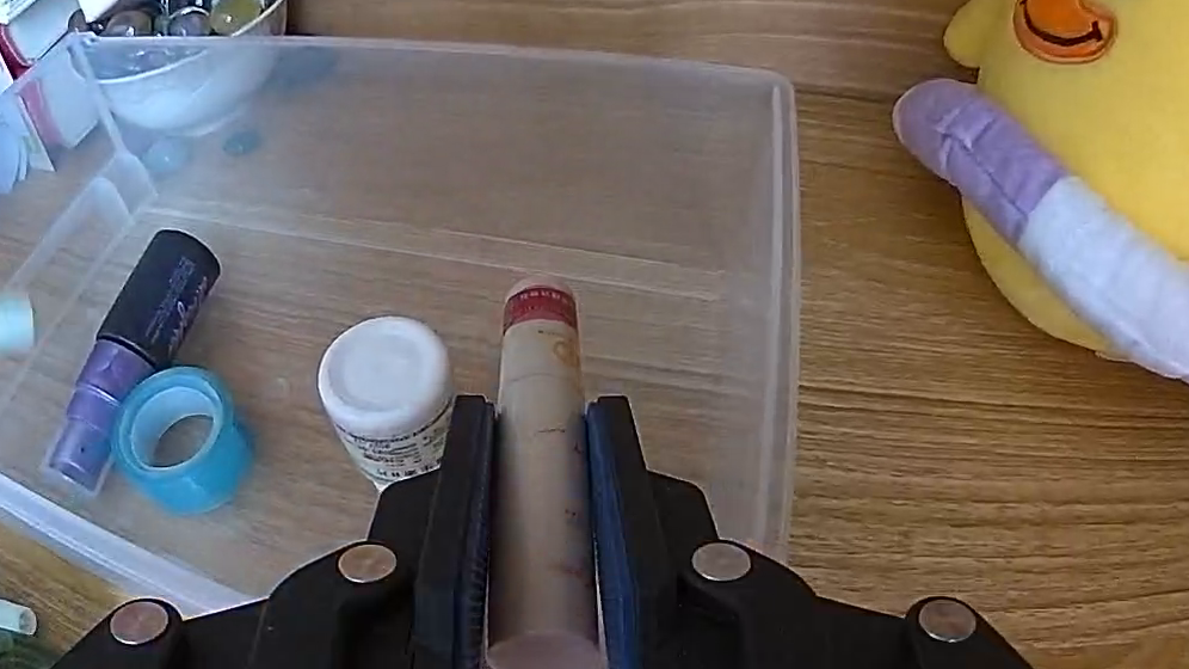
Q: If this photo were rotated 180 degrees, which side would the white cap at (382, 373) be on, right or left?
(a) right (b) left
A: a
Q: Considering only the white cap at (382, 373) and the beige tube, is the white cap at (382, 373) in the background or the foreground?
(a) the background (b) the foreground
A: a
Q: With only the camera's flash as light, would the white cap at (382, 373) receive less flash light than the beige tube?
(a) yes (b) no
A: a
